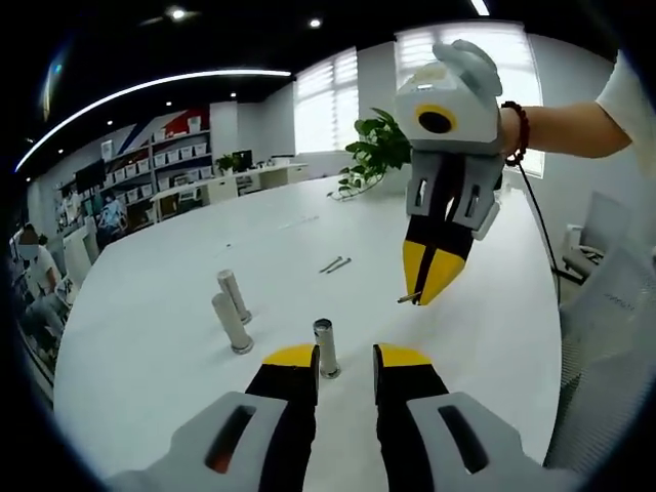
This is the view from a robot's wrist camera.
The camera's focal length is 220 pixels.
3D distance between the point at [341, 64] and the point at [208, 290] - 376.8 cm.
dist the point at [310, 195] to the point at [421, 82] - 78.3 cm.
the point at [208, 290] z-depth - 28.2 cm.
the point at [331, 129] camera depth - 318.4 cm.
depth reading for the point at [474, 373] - 15.0 cm.
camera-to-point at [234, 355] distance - 18.3 cm.
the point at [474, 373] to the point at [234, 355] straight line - 23.5 cm.
